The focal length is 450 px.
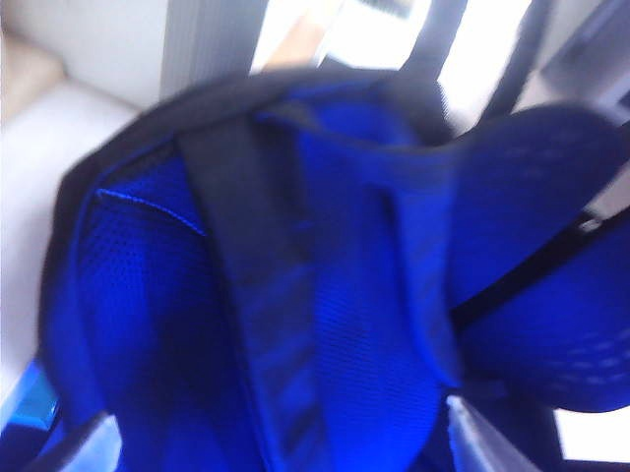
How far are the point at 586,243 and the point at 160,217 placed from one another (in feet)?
1.406

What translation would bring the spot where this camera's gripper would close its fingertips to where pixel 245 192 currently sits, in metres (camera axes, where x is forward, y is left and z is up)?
(0.099, 0.025, 0.058)

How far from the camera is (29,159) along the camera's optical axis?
0.261 meters

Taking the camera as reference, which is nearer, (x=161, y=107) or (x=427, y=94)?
(x=161, y=107)

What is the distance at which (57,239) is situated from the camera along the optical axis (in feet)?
0.592

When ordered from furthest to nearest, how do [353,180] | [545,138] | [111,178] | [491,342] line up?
1. [491,342]
2. [545,138]
3. [353,180]
4. [111,178]

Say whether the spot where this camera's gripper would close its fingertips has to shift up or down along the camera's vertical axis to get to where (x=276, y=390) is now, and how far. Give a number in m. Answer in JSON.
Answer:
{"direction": "down", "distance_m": 0.037}

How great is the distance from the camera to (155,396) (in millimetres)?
220

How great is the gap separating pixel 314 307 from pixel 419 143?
11.7 cm

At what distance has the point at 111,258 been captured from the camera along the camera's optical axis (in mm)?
185

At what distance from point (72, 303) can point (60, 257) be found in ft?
0.065

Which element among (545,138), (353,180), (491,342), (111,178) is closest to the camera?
(111,178)

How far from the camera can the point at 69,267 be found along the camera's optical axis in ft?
0.579

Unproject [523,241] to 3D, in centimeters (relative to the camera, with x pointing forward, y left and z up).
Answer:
(46.5, -20.7, -0.4)

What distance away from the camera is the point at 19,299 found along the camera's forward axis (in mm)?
221

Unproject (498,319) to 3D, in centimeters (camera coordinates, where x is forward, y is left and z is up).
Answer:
(55.1, -21.5, -10.1)

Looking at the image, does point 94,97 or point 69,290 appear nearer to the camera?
point 69,290

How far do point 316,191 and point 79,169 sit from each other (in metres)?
0.109

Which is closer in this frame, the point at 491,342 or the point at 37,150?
the point at 37,150

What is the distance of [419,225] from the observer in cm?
30.7

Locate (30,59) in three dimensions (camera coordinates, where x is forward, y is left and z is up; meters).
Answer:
(0.279, 0.183, 0.111)

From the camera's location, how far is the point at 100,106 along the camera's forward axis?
0.983 feet

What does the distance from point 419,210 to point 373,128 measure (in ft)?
0.244

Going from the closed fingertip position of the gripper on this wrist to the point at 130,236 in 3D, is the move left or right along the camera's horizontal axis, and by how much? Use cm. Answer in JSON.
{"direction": "left", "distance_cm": 7.1}

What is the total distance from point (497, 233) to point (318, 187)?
288 millimetres

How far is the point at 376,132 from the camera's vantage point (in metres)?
0.251

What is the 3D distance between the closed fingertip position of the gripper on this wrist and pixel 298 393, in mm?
145
